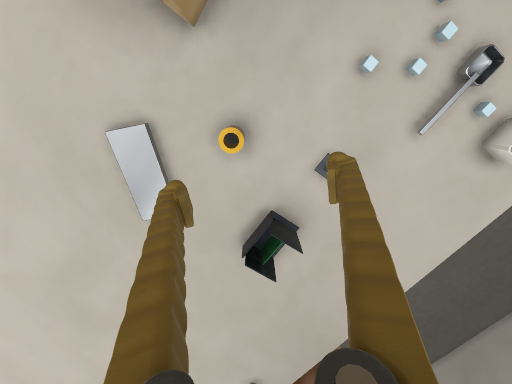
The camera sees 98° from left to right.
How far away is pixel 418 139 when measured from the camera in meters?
0.50

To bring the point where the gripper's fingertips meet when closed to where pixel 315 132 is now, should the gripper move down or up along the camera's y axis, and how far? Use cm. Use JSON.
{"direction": "up", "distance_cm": 12.3}

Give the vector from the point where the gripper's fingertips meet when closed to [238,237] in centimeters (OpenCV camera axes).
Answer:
(-4.8, 12.9, 36.1)

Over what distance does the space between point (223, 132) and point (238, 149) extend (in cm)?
4.4

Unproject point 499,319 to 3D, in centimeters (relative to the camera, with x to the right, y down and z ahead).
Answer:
(209.2, 109.5, 192.2)

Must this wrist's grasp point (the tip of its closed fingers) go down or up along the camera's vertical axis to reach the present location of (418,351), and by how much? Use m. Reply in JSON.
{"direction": "down", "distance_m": 0.048}

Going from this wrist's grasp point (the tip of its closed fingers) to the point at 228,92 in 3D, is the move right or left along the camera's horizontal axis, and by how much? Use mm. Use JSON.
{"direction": "left", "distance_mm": 58}

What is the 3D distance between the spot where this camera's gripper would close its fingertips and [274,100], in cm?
30.1

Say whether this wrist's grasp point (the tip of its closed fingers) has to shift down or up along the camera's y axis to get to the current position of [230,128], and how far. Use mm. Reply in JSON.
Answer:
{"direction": "up", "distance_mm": 117}

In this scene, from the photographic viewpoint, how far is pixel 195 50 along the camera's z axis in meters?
0.43

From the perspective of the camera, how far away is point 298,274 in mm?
643

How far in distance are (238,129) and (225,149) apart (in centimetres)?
4.8

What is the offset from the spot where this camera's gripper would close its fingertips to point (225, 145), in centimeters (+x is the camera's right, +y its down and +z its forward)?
(-6.3, -8.7, 22.3)

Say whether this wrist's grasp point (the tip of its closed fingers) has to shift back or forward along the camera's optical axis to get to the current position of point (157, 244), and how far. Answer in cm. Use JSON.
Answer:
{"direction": "back", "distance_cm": 10.6}

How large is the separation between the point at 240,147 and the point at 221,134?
45 millimetres

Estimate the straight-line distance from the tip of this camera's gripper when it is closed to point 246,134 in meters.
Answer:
0.29

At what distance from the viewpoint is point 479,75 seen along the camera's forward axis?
0.43 metres

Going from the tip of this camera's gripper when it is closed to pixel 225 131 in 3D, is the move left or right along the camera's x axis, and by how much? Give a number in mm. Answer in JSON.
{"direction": "left", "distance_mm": 62}

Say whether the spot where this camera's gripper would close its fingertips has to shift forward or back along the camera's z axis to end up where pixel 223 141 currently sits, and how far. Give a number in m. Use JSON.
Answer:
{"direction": "forward", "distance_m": 0.219}

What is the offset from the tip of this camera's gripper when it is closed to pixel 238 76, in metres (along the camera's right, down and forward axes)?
(-0.036, -0.225, 0.218)
